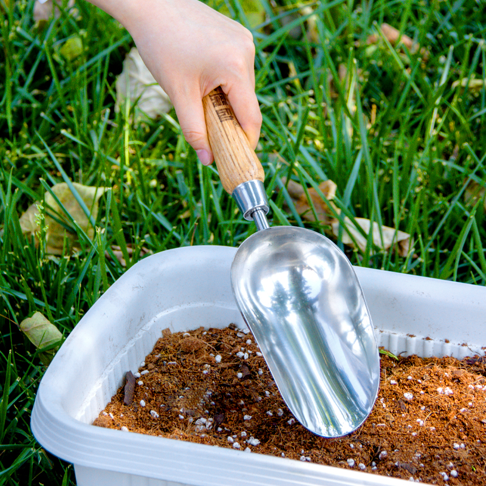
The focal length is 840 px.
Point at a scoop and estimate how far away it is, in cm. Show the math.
Pixel: (297, 296)
Edges: (210, 92), (353, 427)
Size in the image = sqrt((353 - 210)^2 + (427 - 92)^2) = 364 px
Actual size ≈ 24.3 cm
Distance = focal length * actual size / size in the image = 840 * 24.3 / 364 = 56.1 cm
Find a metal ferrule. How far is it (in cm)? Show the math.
Pixel: (251, 198)
Edges: (245, 182), (253, 218)
Size in the image = sqrt((253 - 245)^2 + (218 - 182)^2) = 37 px
Actual size ≈ 2.4 cm
Distance = focal length * actual size / size in the image = 840 * 2.4 / 37 = 54.5 cm
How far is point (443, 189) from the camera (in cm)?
81.6
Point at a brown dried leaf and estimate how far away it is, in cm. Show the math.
Pixel: (377, 241)
Edges: (331, 226), (409, 243)
Size in the image = sqrt((409 - 331)^2 + (243 - 226)^2) = 80 px
Actual size ≈ 7.1 cm
Distance = focal length * actual size / size in the image = 840 * 7.1 / 80 = 74.5 cm
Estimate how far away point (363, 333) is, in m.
0.563
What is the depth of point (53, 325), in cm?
63.3
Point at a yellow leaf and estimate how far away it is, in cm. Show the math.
Pixel: (71, 209)
Edges: (23, 233), (106, 188)
Size in the image = sqrt((106 - 23)^2 + (233 - 188)^2) = 94 px
Actual size ≈ 8.5 cm
Distance = focal length * actual size / size in the image = 840 * 8.5 / 94 = 76.0 cm
